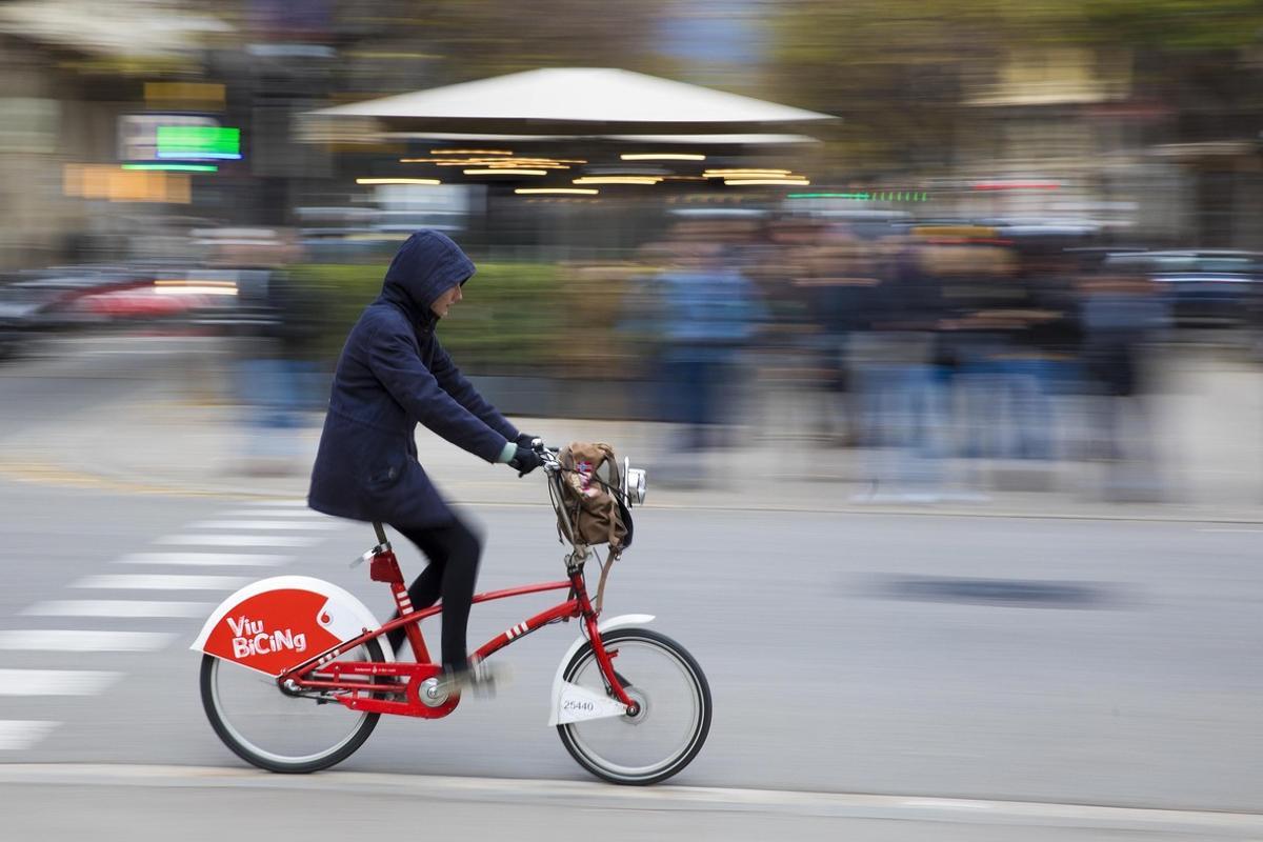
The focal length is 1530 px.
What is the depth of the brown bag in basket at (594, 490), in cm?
481.2
